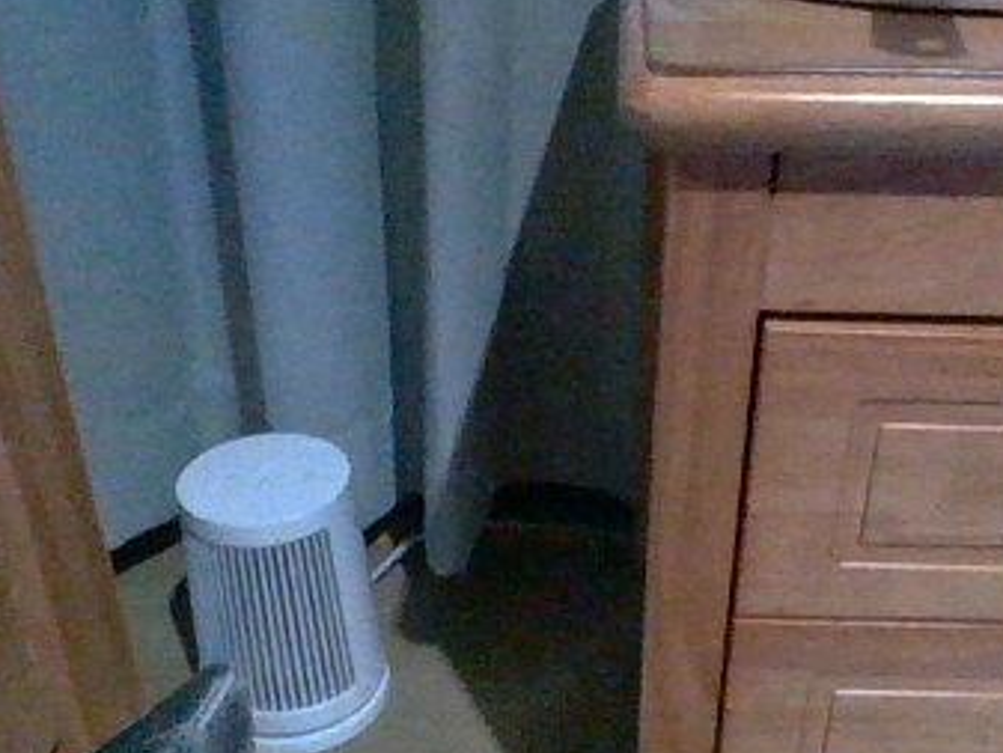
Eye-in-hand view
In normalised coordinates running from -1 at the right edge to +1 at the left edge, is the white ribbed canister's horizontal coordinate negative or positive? positive
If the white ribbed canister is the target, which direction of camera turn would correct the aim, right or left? left
